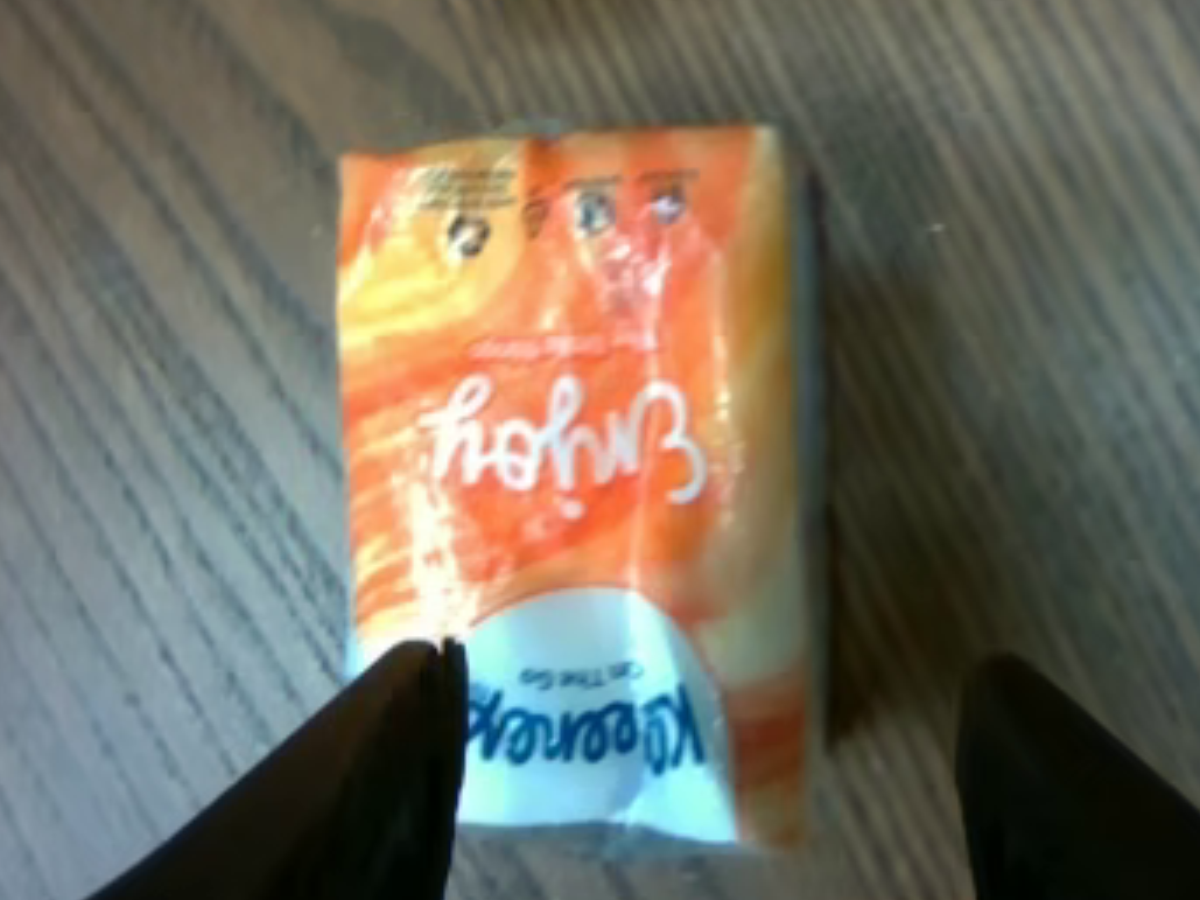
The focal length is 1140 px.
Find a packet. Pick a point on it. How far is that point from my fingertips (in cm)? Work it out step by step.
Where the fingertips would meet: pixel (715, 707), depth ≈ 9.5 cm
Packet: pixel (575, 271), depth ≈ 12.0 cm
Ahead = object depth - fingertip depth = 12.0 - 9.5 = 2.5 cm
Right of the fingertips ≈ -1.5 cm
Down from the fingertips ≈ -3.7 cm
Total distance = √(ahead² + right² + down²) = √(2.5² + (-1.5)² + (-3.7)²) = 4.7 cm
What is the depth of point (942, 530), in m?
0.138
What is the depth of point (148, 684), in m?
0.158
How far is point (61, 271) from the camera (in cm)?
16.4
